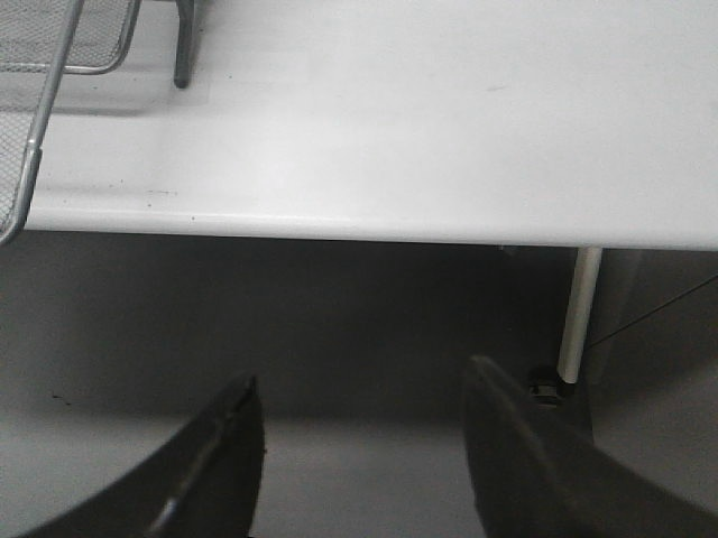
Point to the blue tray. No blue tray in view.
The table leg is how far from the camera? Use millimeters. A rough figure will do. 958 mm.
